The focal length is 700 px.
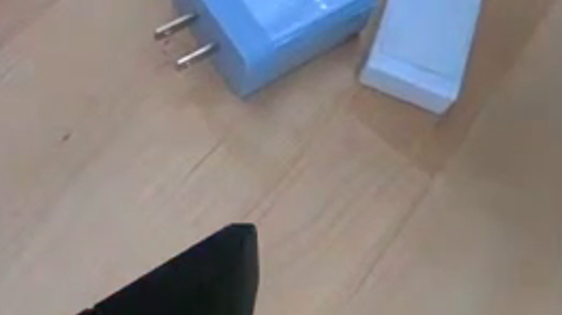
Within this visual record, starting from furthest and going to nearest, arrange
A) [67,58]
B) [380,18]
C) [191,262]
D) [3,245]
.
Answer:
1. [380,18]
2. [67,58]
3. [3,245]
4. [191,262]

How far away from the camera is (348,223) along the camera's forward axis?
0.778ft

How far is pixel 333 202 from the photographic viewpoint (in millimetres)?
239

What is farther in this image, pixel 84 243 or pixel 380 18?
pixel 380 18

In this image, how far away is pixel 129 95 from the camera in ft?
0.783

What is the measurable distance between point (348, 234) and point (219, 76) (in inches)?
2.80

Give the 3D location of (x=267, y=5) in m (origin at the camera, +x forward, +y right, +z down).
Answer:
(0.227, -0.004, -0.050)

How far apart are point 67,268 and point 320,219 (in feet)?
0.265

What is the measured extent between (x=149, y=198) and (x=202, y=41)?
5.7cm

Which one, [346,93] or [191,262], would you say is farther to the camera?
[346,93]

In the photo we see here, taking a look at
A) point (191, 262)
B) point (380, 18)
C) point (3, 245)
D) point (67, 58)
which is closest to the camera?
point (191, 262)

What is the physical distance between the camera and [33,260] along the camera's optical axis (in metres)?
0.217

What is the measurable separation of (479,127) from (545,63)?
0.045 m

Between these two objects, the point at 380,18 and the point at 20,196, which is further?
the point at 380,18

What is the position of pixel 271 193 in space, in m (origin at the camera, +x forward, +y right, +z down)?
(0.236, -0.003, 0.012)

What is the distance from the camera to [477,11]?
0.840 feet

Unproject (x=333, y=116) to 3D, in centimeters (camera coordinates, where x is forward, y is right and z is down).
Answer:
(24.9, 1.9, -1.5)

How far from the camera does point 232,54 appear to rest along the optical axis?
0.736ft

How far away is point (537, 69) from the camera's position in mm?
271

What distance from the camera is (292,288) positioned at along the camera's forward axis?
22.7 cm

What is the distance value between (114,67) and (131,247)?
6.2cm

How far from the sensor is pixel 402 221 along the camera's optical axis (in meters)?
0.241

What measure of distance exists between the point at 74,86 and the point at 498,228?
155mm
